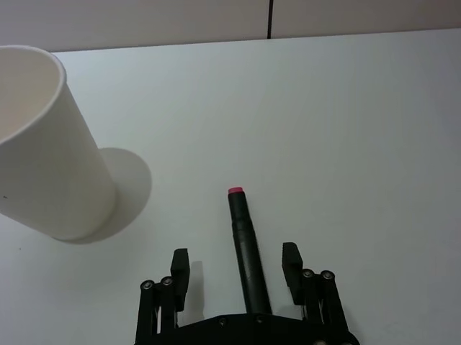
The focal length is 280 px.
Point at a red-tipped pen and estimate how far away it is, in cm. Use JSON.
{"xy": [243, 240], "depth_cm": 20.2}
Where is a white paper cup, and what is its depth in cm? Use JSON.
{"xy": [44, 144], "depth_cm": 14.0}
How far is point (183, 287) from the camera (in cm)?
15.0
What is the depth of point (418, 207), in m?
0.231
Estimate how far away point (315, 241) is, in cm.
21.9
